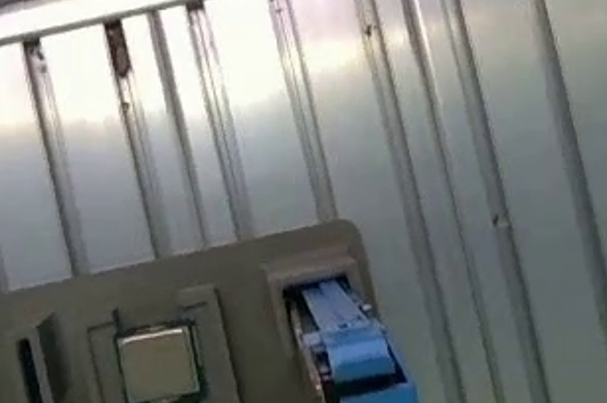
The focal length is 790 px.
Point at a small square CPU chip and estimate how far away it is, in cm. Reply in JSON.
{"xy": [157, 366], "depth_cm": 34.9}
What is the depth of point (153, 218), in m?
0.38
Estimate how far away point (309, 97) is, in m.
0.38
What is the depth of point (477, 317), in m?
0.37
